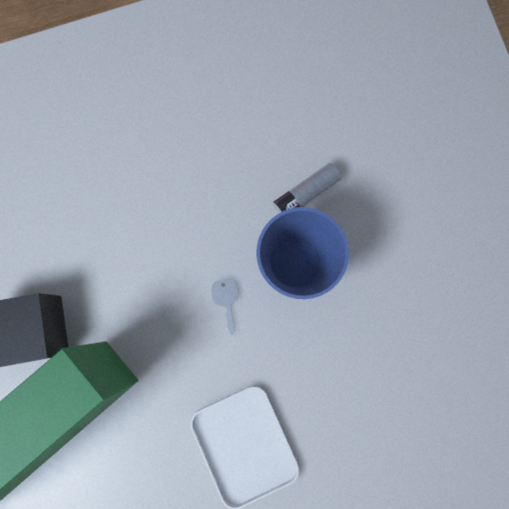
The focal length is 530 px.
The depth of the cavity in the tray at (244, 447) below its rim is 0.8 centimeters.
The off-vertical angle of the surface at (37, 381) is 90 degrees.
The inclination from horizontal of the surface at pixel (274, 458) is 0 degrees.
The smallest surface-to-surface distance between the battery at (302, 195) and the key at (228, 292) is 8.0 centimeters.
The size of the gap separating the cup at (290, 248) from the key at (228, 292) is 3.4 centimeters.
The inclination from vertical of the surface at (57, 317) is 0 degrees.
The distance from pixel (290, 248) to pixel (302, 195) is 5.4 centimeters.
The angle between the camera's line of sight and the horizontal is 83 degrees.
